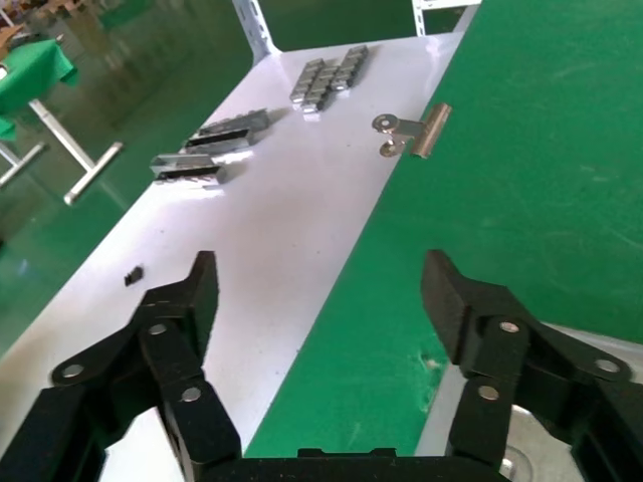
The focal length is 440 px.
Nearer to camera: the tabletop @ <585, 181>, or the spot at <342, 179>?
Answer:
the tabletop @ <585, 181>
How far back from the lens is the spot at <84, 277>? A rough figure will do.
Answer:
approx. 23 inches
Of the spot at <61, 214> and the spot at <249, 411>, which lies nearer to the camera?
Answer:
the spot at <249, 411>
Which sits closer to the camera, the spot at <593, 237> or the spot at <223, 431>, in this frame?
Answer:
the spot at <223, 431>
depth from camera for the spot at <559, 241>
A rough figure will do.
Answer:
approx. 11 inches
Give an estimate of the distance between the spot at <223, 431> and the tabletop @ <585, 181>. A rough figure will do.
Answer:
approx. 12 inches
